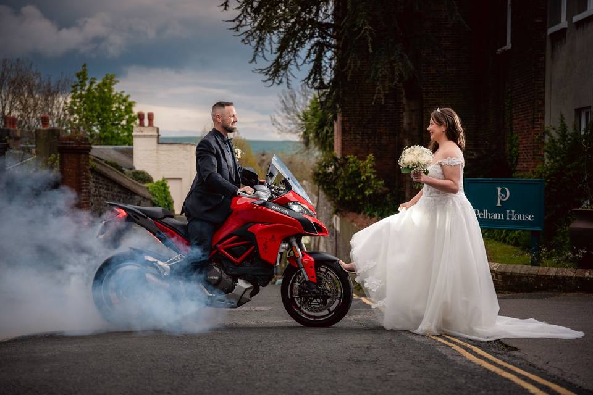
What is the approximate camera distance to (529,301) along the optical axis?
28.2ft

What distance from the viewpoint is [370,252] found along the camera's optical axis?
670cm

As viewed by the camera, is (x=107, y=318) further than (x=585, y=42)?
No

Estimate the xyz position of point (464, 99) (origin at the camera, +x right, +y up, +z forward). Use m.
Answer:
(5.70, 3.34, 21.08)

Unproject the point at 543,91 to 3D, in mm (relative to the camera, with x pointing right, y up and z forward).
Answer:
(6488, 2778, 16312)

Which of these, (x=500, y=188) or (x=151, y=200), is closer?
(x=500, y=188)

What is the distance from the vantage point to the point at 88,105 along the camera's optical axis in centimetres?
6444

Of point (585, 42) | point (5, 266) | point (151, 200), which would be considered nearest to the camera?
point (5, 266)

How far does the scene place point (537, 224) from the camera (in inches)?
400

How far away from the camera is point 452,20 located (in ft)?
53.9

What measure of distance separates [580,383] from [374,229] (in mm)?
2747

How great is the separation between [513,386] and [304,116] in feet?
95.9

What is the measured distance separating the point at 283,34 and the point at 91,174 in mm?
6895

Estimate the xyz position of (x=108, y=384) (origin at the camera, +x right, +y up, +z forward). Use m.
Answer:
(-1.31, -1.30, 4.32)

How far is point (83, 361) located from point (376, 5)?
13216 millimetres

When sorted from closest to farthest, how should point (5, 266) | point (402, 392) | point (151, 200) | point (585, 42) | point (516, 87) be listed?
point (402, 392) < point (5, 266) < point (585, 42) < point (516, 87) < point (151, 200)

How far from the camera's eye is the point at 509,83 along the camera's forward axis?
717 inches

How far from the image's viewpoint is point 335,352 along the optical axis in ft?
17.1

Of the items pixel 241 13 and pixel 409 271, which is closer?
pixel 409 271

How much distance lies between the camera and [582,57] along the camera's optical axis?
48.9ft

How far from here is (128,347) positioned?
548cm

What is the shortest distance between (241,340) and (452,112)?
3309 millimetres

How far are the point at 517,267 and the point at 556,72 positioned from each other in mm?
7988
